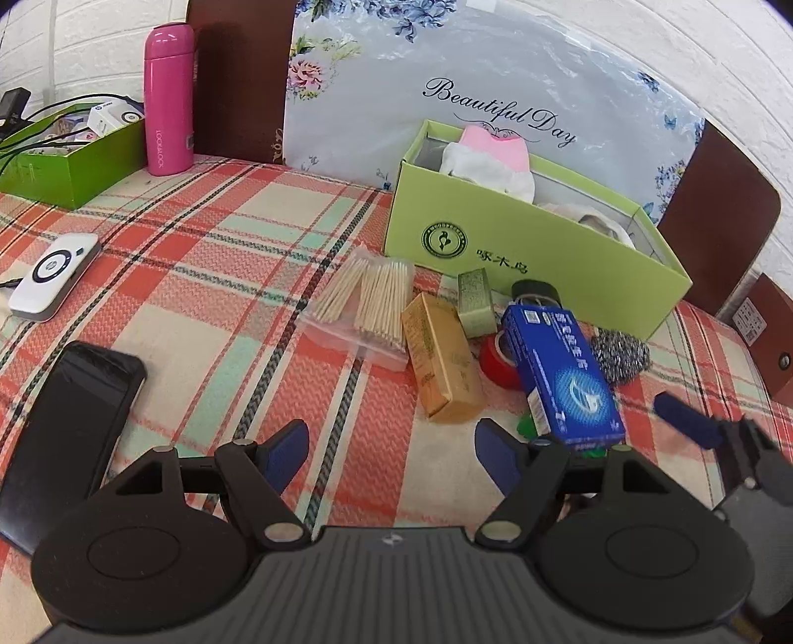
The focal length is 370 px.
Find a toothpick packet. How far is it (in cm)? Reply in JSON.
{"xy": [367, 307], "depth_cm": 25.7}
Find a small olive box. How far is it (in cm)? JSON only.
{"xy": [476, 302], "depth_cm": 25.0}
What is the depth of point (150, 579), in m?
0.04
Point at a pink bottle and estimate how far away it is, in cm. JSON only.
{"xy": [169, 94], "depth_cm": 30.2}
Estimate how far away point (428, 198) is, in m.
0.26
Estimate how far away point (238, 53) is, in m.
0.32
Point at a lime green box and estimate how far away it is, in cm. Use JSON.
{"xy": [536, 248], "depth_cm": 27.3}
